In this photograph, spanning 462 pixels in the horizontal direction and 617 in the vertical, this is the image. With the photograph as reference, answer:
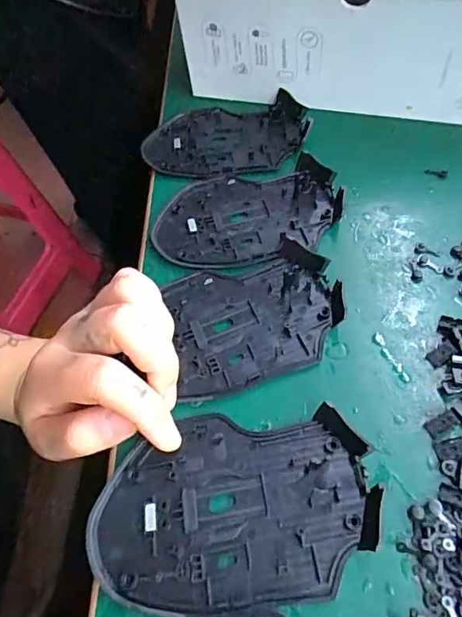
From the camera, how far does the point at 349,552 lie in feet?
0.625

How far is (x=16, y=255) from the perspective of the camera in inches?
51.11

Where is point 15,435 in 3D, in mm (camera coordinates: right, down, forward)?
(-160, 93, 368)

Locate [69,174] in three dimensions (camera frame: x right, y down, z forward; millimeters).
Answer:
(-292, -246, 846)

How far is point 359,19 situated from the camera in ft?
0.875

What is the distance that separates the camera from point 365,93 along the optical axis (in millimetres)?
316

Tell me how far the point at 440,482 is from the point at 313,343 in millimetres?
82

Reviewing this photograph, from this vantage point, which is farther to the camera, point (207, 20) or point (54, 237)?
point (54, 237)

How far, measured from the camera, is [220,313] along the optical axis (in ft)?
0.831

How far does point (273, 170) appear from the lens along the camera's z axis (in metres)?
0.307

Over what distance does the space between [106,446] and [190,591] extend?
0.228 feet

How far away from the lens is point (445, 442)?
20.7 centimetres

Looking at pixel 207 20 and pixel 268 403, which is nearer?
pixel 268 403

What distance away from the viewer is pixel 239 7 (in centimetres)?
28.1

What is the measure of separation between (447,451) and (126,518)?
0.141 m

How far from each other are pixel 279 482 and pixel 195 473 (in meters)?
0.037

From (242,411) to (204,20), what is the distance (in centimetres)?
25.7

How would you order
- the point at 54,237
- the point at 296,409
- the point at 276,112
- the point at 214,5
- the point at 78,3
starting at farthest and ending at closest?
1. the point at 54,237
2. the point at 78,3
3. the point at 276,112
4. the point at 214,5
5. the point at 296,409

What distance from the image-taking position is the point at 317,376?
0.764ft

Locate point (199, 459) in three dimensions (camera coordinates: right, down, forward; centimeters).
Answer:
(-1.3, 6.6, 21.5)

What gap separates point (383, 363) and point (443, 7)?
20.4 cm

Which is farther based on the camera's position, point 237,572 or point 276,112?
point 276,112

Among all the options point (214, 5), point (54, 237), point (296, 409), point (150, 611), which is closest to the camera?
point (150, 611)
